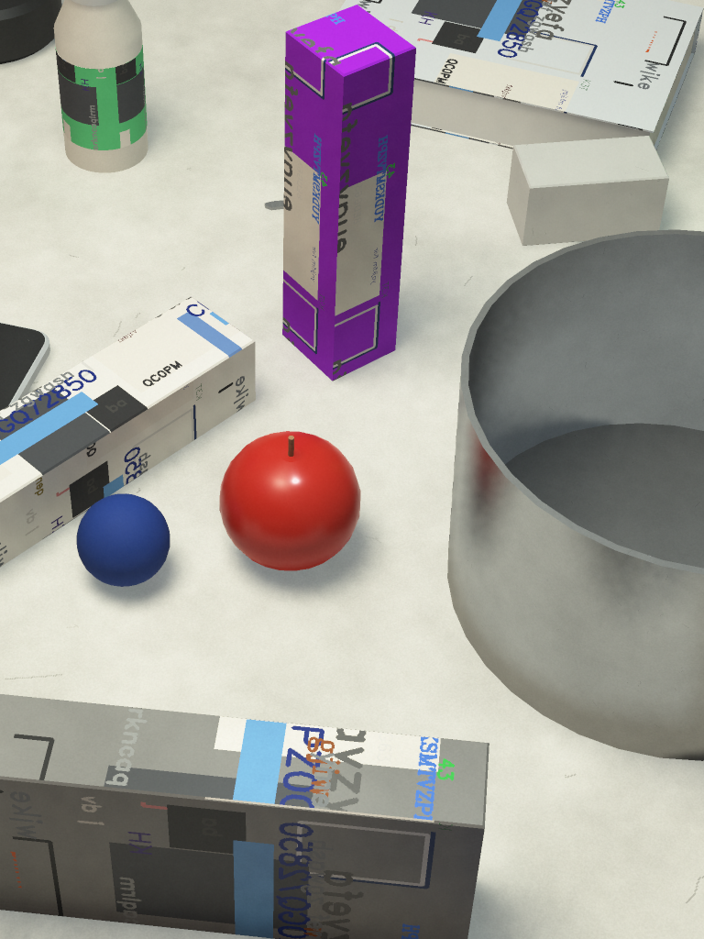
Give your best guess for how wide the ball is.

0.039 m

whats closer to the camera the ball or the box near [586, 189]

The ball

